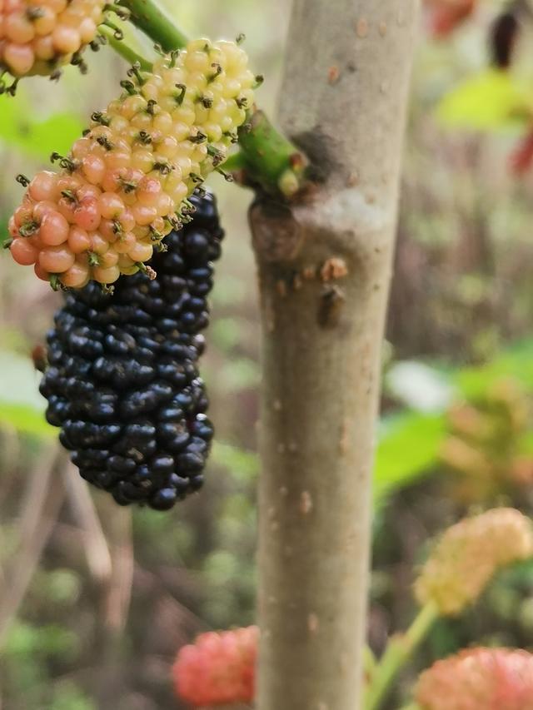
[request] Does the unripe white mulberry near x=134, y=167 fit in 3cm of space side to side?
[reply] yes
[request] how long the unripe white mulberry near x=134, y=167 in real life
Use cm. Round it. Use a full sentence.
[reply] From one end to the other, the unripe white mulberry near x=134, y=167 is roughly 3cm.
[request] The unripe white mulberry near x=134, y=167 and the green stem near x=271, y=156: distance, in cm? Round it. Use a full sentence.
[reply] The 3D distance between the unripe white mulberry near x=134, y=167 and the green stem near x=271, y=156 comes to 2cm.
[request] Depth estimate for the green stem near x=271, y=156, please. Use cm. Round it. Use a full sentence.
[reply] The camera sees the green stem near x=271, y=156 at a depth of 11cm.
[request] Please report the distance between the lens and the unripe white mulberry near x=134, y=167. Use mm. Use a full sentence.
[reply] The unripe white mulberry near x=134, y=167 has a depth from the camera of 101mm.
